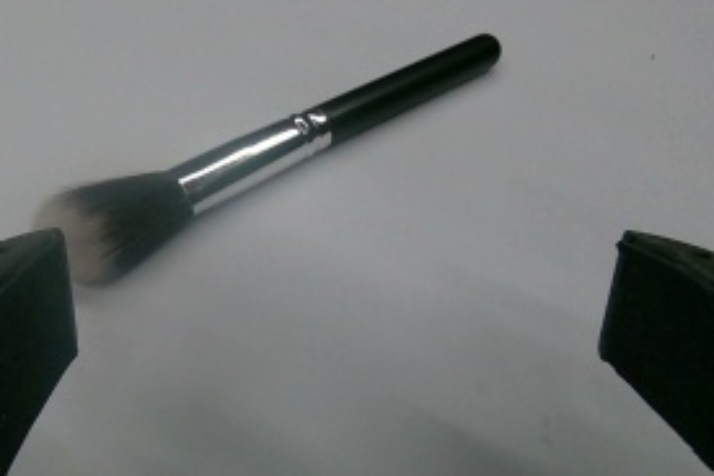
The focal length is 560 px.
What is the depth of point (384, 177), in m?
0.158
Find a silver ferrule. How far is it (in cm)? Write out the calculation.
Position in the image: (216, 174)
Edges: (244, 136), (265, 177)
Size in pixels = √((265 - 244)² + (177 - 136)²) = 46 px
True size ≈ 1.2 cm
Depth = focal length · true size / size in pixels = 560 · 1.2 / 46 = 14.6 cm
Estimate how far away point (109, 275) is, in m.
0.129
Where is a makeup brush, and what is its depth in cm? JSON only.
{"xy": [117, 216], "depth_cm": 12.7}
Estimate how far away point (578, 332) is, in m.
0.129
